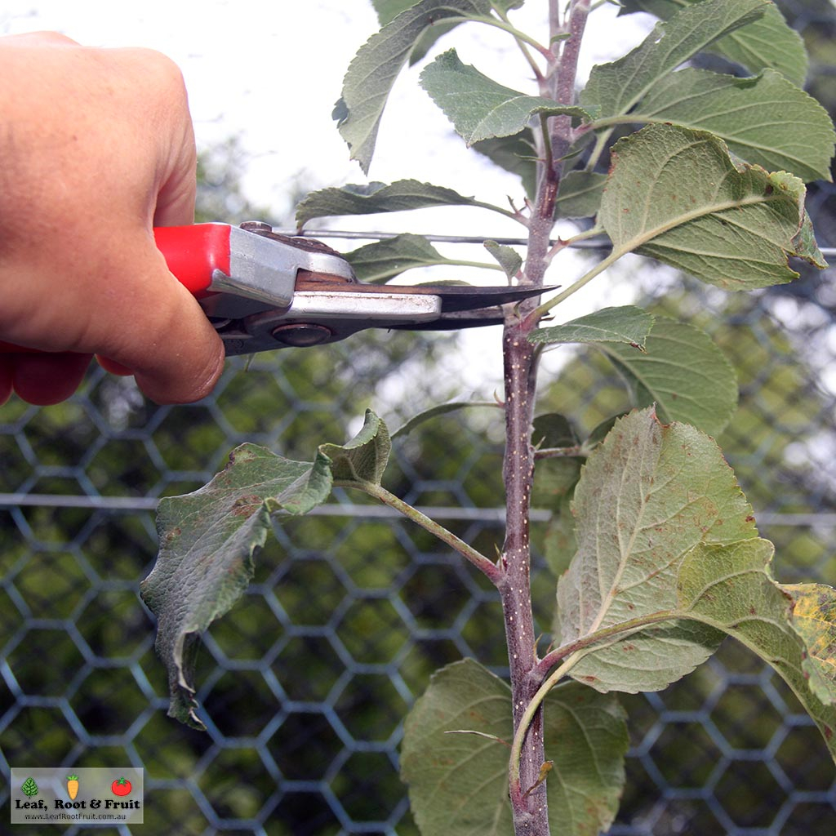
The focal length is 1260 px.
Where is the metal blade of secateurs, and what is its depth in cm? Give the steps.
Pixel: (442, 291)
Edge pixels: (296, 283), (554, 288)
Apparent span = √((554 - 296)² + (288 - 283)²) = 258 px
Physical span ≈ 6.7 cm
Distance = focal length × physical span / apparent span = 1260 × 6.7 / 258 = 32.7 cm
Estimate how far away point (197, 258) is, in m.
0.311
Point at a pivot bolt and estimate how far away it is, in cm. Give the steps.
Pixel: (302, 335)
Edge pixels: (273, 335), (332, 335)
Apparent span = 332 - 273 = 59 px
Physical span ≈ 1.6 cm
Distance = focal length × physical span / apparent span = 1260 × 1.6 / 59 = 34.2 cm
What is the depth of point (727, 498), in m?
0.285
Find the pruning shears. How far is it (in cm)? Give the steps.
Pixel: (309, 288)
Edge pixels: (168, 265), (539, 291)
Apparent span = √((539 - 168)² + (291 - 265)²) = 372 px
Physical span ≈ 9.6 cm
Distance = focal length × physical span / apparent span = 1260 × 9.6 / 372 = 32.5 cm
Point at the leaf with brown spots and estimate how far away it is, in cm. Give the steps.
Pixel: (233, 541)
Edge pixels: (158, 651), (366, 413)
Apparent span = √((366 - 158)² + (651 - 413)²) = 316 px
Physical span ≈ 6.8 cm
Distance = focal length × physical span / apparent span = 1260 × 6.8 / 316 = 27.1 cm
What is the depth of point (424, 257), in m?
0.360
